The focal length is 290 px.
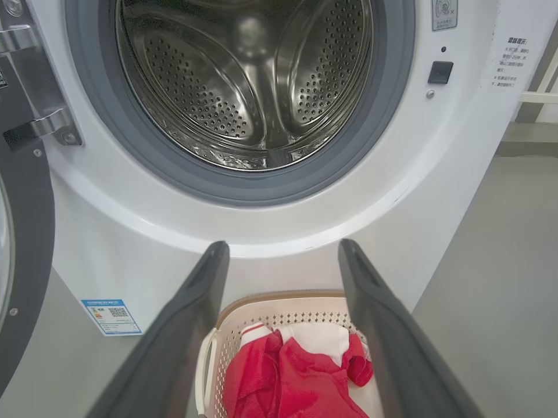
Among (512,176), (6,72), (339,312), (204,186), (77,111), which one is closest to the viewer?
(6,72)

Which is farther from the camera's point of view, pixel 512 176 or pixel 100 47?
pixel 512 176

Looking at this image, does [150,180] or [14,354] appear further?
[150,180]

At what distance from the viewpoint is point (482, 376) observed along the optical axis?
0.477 m

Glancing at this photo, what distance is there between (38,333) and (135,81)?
549 mm

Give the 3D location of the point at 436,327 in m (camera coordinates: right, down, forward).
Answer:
(0.313, 0.235, 0.552)

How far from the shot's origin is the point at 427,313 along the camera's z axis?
577 millimetres

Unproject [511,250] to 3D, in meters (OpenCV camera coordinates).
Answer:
(0.614, 0.110, 0.720)

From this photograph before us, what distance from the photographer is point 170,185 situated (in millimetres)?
354

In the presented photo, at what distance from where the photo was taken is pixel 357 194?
14.83 inches

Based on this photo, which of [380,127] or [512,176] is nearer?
[380,127]

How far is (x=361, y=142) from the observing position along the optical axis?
0.332 m

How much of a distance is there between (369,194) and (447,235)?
5.64 inches

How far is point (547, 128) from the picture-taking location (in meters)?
1.245

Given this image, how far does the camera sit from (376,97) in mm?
304

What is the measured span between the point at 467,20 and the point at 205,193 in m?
0.338

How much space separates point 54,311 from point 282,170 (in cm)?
57.7

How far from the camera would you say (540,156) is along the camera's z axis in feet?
3.715

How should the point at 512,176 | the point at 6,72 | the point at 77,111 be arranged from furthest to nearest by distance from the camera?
1. the point at 512,176
2. the point at 77,111
3. the point at 6,72

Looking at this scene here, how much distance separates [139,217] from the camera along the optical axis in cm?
37.3

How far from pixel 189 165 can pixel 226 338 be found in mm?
261

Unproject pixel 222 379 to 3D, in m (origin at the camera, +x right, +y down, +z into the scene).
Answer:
(-0.079, 0.242, 0.401)

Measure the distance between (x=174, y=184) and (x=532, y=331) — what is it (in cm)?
71.8
